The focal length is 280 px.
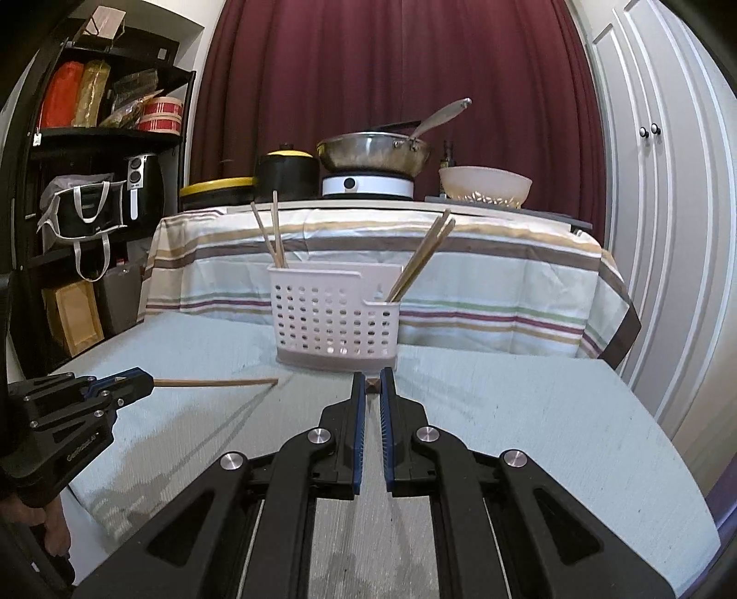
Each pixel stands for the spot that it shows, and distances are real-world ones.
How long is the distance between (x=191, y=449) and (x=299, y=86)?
132.6cm

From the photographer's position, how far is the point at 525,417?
293 mm

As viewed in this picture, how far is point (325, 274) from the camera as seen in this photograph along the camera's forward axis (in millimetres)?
356

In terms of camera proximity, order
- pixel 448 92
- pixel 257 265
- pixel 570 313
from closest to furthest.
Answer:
pixel 570 313, pixel 257 265, pixel 448 92

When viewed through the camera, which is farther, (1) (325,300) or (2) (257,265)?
(2) (257,265)

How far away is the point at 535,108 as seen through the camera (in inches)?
29.11

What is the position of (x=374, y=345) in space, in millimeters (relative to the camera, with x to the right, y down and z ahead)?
(5, 48, 388)

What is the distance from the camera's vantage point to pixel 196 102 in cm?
86.9

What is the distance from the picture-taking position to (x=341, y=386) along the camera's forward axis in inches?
14.21

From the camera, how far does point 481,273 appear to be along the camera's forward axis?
0.509 metres

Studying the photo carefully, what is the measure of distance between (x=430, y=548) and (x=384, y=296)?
0.333m

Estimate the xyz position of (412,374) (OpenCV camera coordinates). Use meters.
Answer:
(0.059, 0.092, 0.395)

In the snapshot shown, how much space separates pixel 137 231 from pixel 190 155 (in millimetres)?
463

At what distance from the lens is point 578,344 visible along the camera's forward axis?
1.504 feet

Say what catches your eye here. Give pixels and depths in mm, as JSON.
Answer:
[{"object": "white perforated utensil holder", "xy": [334, 316], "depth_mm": 376}]

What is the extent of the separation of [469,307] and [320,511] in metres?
0.454

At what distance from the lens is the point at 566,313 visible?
46.3 centimetres

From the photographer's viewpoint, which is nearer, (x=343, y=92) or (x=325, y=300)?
(x=325, y=300)
